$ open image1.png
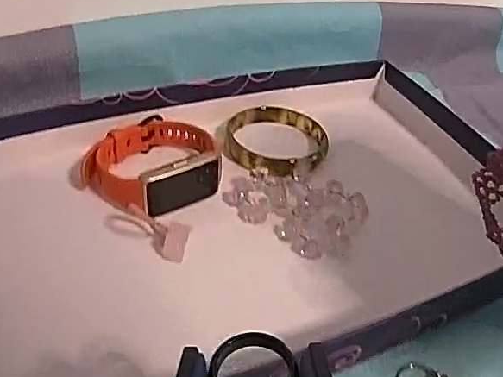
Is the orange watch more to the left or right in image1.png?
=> left
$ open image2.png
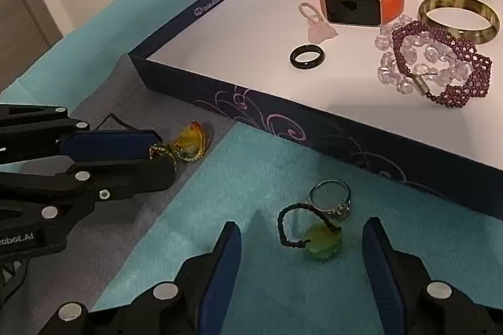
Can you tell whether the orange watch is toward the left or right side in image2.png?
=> right
